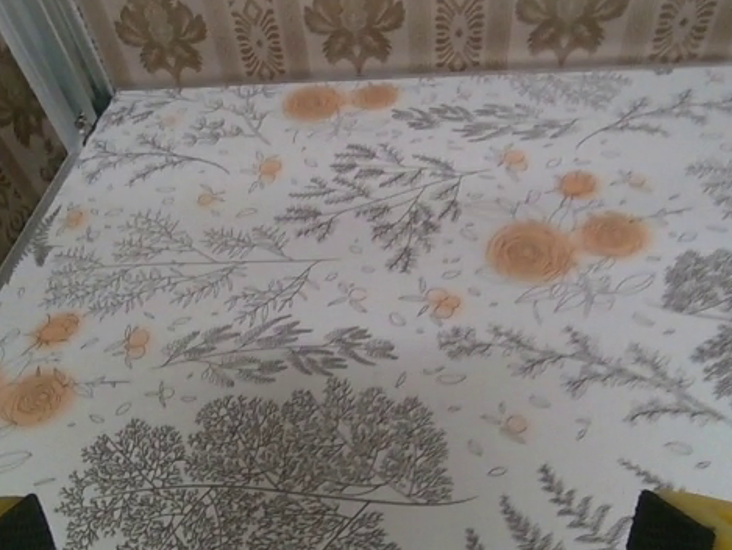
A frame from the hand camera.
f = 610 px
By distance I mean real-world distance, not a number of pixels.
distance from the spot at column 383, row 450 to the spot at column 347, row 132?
~21.1 centimeters
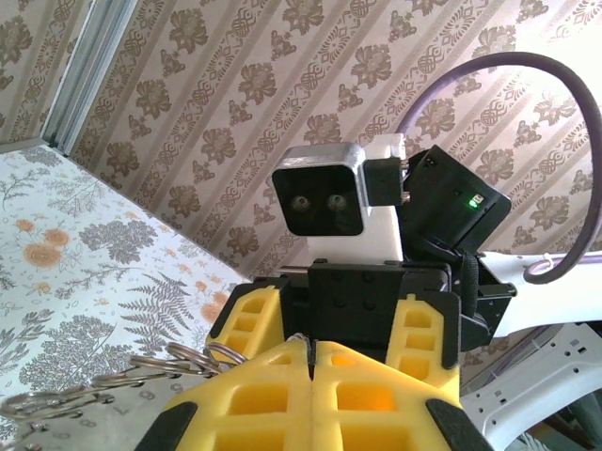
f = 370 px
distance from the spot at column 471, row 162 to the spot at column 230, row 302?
~59.7 centimeters
